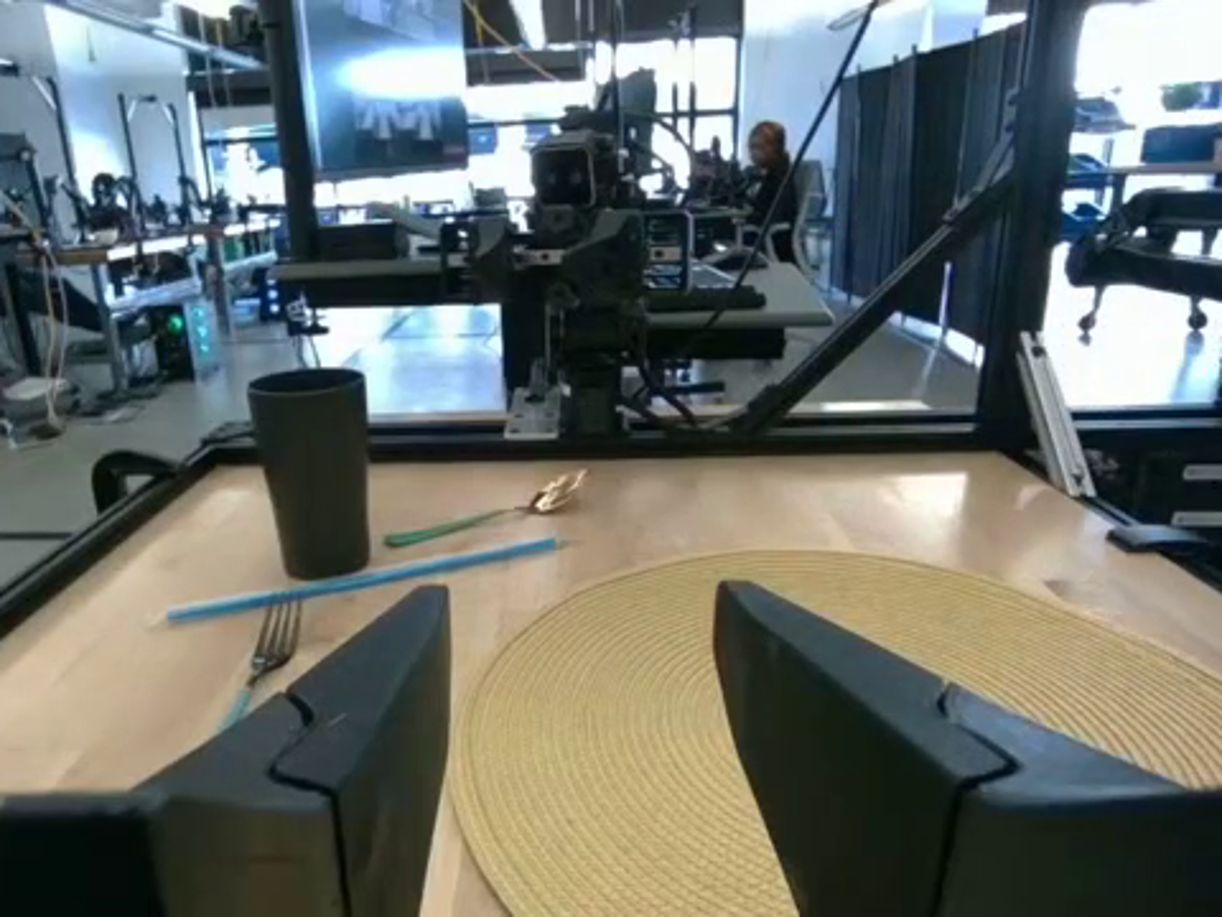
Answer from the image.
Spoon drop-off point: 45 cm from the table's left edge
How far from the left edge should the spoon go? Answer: 45 cm
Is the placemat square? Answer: No, it's round.
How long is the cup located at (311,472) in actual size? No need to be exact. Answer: Roughly 0.14 m at its longest.
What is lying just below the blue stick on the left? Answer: A fork
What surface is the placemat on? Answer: A light wooden tabletop
